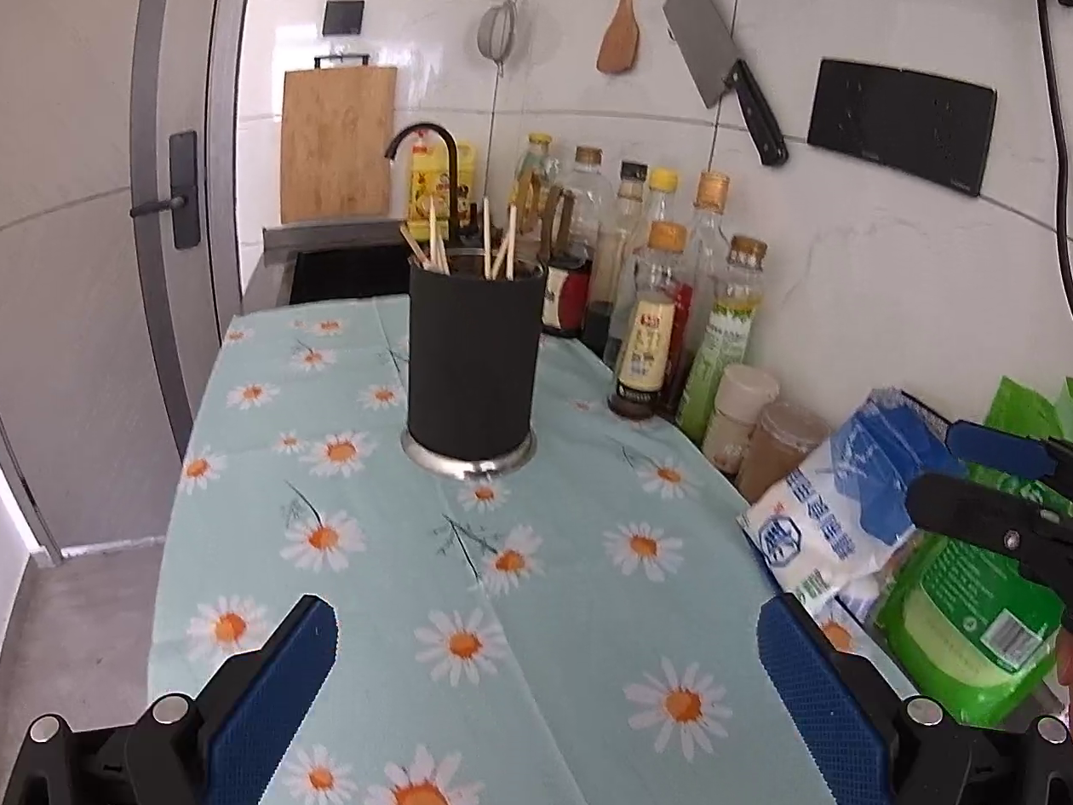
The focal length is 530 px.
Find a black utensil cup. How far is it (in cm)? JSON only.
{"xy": [473, 328], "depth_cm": 36.7}
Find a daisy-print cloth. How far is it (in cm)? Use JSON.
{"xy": [549, 758], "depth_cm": 24.2}
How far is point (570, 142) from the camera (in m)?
0.760
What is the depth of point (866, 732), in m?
0.064
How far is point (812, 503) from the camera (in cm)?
35.5
